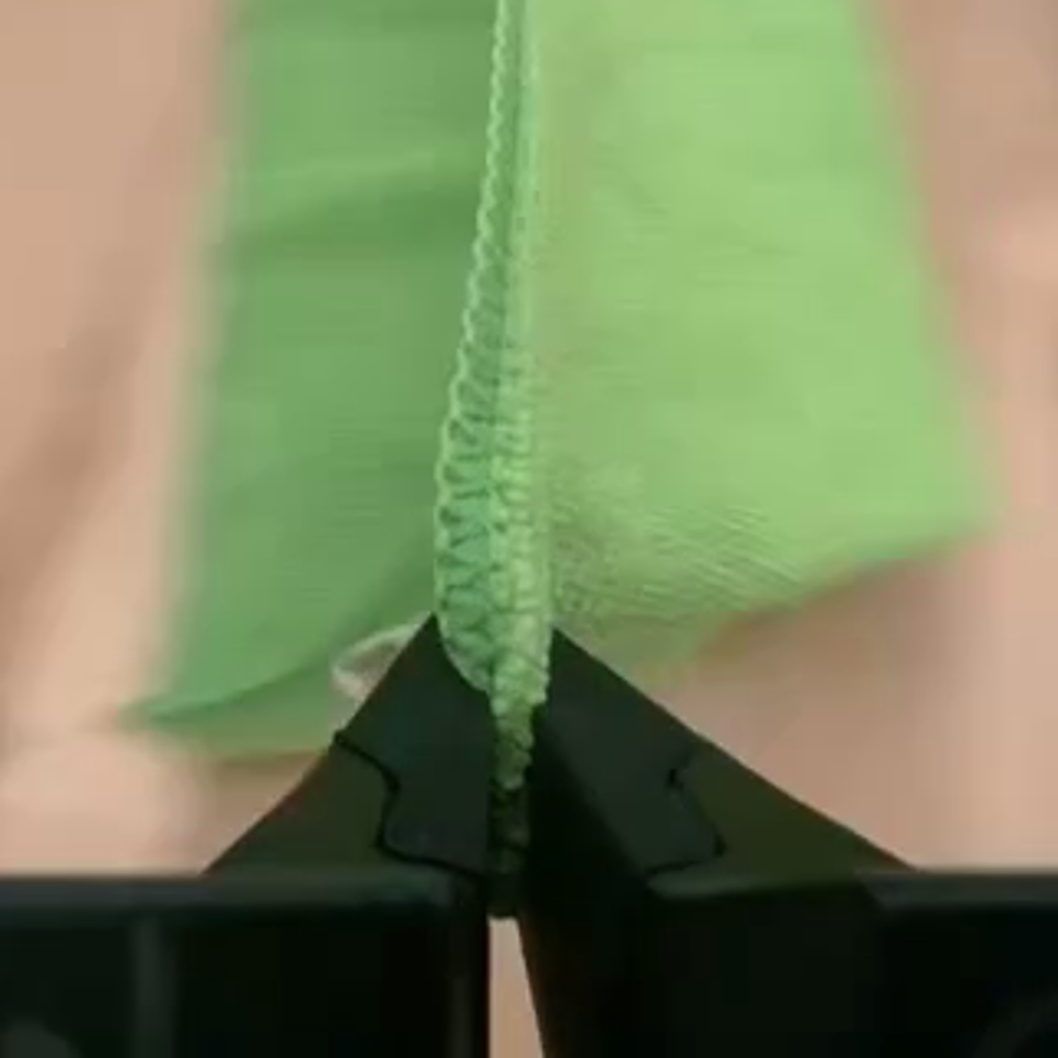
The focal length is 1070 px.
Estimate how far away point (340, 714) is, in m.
0.198
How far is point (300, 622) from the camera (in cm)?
20.3
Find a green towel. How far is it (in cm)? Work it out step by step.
Position in the image: (678, 136)
Edge pixels: (218, 282), (940, 360)
Apparent span = sqrt((940 - 218)**2 + (360 - 282)**2) = 726 px
Physical span ~ 15.8 cm
Distance from the camera = focal length * physical span / apparent span = 1070 * 15.8 / 726 = 23.3 cm
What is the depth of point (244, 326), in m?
0.229
